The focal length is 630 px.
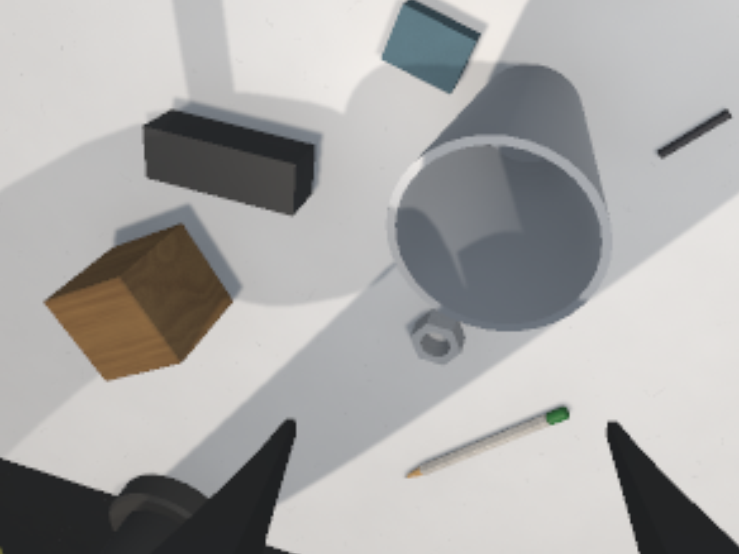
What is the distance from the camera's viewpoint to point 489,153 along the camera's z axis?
281 millimetres

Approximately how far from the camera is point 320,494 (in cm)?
48.3

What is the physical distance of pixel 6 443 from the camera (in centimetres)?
56.8

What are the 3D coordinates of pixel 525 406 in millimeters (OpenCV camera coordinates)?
(94, 75, 376)

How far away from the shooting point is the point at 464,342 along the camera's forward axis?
36.3 cm

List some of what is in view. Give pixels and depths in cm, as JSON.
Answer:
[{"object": "pencil", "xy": [492, 441], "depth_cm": 39.2}, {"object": "cup", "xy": [504, 208], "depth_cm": 25.7}, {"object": "nut", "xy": [434, 345], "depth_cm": 36.4}, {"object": "cube", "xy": [142, 304], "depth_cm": 34.3}, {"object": "block", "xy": [428, 46], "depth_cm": 25.9}]

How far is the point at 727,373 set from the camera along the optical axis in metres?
0.320

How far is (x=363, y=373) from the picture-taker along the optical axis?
1.317ft

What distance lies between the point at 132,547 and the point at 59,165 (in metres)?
0.278

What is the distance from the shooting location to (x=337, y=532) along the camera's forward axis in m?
0.502

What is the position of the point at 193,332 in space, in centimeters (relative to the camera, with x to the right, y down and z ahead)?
(-9.4, 2.8, 36.8)

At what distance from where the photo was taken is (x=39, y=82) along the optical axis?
35.3 centimetres
